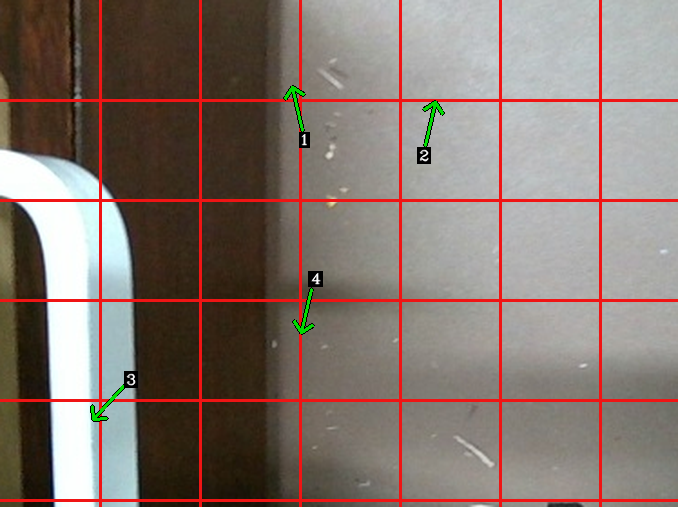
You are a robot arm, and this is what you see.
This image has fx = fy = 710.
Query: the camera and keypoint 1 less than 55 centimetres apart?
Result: yes
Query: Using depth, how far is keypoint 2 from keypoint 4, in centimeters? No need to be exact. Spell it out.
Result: ten centimetres
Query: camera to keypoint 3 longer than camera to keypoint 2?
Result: no
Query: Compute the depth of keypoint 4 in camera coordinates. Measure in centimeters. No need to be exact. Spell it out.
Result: twenty-seven centimetres
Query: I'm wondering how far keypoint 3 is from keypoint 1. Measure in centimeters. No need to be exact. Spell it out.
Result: eighteen centimetres
